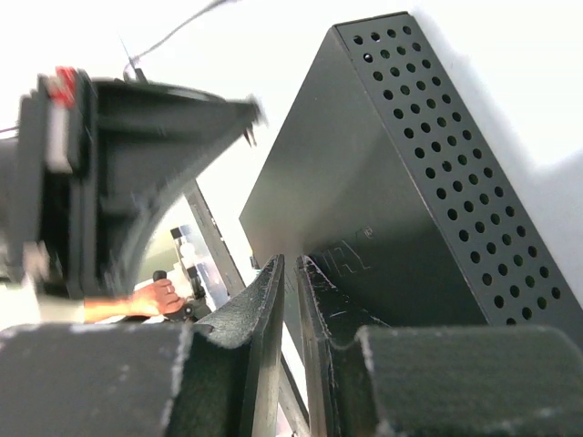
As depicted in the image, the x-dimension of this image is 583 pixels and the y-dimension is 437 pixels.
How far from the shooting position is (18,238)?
13.6cm

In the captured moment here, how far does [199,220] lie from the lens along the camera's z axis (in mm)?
555

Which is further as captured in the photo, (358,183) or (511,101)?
(358,183)

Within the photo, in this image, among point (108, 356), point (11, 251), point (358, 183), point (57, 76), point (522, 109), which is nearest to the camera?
point (108, 356)

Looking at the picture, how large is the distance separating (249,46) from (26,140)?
0.11 m

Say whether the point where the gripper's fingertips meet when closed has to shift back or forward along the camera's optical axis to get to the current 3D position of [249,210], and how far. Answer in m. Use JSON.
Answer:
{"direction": "forward", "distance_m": 0.047}

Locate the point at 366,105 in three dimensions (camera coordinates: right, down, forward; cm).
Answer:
(1.6, -2.7, 8.2)

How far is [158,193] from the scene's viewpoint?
180 mm

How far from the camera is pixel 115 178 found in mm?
175

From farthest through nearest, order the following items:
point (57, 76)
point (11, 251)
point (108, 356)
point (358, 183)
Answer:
point (57, 76) > point (11, 251) > point (358, 183) > point (108, 356)

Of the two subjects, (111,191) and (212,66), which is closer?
(111,191)

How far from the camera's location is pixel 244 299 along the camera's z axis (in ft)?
0.31

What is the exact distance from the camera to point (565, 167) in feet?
0.23

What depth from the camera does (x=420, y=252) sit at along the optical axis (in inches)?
3.19

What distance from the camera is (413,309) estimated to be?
0.296 ft

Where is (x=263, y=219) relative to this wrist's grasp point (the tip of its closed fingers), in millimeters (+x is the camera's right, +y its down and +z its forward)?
(-15, -17, 29)

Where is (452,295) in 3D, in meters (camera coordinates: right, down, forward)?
(0.034, 0.016, 0.077)

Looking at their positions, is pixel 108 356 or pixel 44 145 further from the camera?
pixel 44 145

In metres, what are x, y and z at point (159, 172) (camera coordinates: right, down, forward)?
(-0.070, -0.025, 0.183)

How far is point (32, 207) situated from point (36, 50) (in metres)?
0.75

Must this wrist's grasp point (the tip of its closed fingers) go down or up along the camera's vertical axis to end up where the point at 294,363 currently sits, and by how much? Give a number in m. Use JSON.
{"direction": "down", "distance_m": 0.118}

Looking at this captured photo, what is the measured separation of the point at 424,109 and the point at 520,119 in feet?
0.07

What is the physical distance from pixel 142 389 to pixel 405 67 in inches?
3.27

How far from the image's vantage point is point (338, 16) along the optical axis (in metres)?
0.11

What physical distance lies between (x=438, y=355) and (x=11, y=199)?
0.17 m

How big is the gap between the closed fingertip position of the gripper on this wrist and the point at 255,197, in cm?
4.6

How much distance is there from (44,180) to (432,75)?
0.15 m
